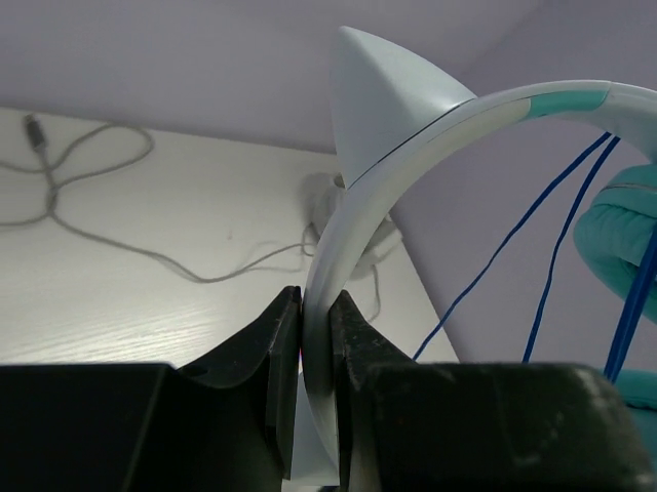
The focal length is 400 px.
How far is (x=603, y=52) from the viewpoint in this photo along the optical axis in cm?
65.3

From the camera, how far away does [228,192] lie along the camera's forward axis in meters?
0.643

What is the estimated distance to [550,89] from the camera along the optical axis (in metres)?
0.116

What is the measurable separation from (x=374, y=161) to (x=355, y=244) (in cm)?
2.5

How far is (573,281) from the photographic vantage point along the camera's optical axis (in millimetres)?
716

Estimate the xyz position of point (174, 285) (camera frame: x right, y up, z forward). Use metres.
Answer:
(-0.200, -0.043, 0.509)

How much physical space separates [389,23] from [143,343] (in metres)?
0.565

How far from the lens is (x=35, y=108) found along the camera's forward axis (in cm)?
49.5

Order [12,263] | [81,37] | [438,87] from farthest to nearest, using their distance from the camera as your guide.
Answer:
[81,37] → [12,263] → [438,87]

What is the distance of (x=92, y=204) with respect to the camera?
19.12 inches

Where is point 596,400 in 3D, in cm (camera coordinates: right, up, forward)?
(2.1, -1.2, 3.2)

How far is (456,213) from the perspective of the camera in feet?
2.791

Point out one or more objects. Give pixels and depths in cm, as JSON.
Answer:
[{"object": "teal ear cup", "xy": [616, 219], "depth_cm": 13.5}, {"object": "headband", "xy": [411, 134], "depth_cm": 11.4}]

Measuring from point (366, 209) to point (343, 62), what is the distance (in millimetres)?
50

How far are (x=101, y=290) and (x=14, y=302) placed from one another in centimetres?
7.8

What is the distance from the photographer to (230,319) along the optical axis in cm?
54.2

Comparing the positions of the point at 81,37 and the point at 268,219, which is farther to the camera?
the point at 268,219

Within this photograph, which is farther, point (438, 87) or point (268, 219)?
point (268, 219)
